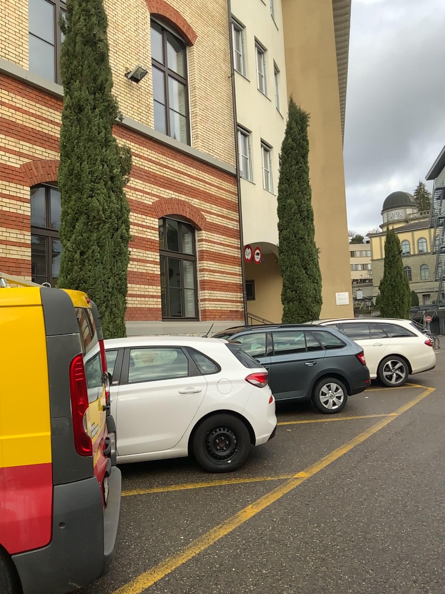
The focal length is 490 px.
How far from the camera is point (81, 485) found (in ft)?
8.53

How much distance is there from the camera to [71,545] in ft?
8.38

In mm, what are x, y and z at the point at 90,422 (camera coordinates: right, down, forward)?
(-739, 741, 2779)

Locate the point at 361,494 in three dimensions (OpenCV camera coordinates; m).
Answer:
(1.23, 1.78, 4.32)

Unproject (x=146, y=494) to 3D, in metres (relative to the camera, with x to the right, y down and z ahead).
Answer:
(-0.72, 1.93, 4.68)

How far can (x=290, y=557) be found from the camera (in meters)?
3.32

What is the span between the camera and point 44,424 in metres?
2.56

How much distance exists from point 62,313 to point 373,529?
2.78m

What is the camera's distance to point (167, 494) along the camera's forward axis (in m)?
4.64

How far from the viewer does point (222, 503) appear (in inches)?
170

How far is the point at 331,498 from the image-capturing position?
4262 mm

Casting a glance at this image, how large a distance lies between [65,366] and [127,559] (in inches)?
61.3

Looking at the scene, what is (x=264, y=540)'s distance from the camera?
11.7 feet

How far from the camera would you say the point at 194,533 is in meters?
3.69
